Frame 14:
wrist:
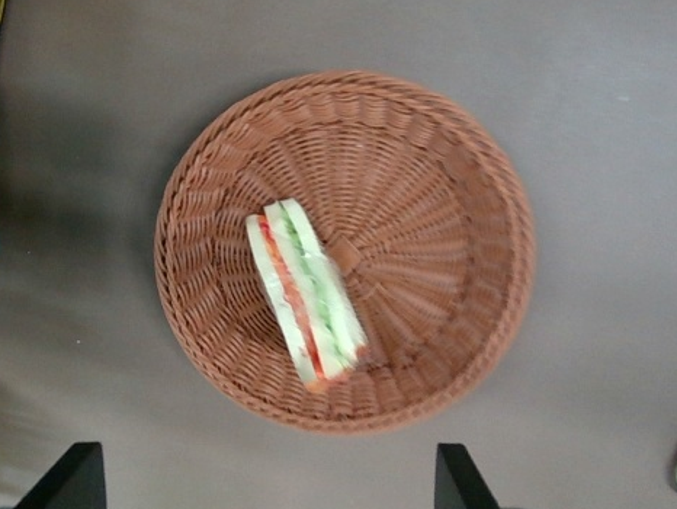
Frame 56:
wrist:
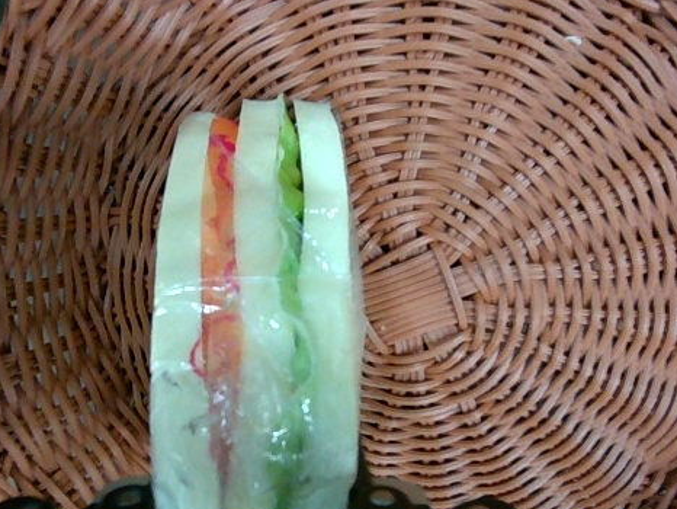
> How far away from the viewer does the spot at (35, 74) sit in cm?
15.8 centimeters.
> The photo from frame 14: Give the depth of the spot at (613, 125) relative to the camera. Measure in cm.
46.0 centimeters.
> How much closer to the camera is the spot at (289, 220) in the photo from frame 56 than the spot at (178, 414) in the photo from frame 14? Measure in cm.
41.3 centimeters.
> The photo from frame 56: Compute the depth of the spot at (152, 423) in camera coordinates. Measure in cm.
10.9 centimeters.
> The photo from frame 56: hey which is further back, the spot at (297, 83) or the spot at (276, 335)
The spot at (297, 83).
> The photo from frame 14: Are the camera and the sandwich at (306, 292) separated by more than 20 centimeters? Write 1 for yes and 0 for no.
1
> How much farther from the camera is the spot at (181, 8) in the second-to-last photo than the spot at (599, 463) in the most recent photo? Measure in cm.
24.8 centimeters.
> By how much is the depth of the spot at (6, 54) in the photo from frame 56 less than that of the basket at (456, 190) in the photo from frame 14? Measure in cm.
31.0 centimeters.
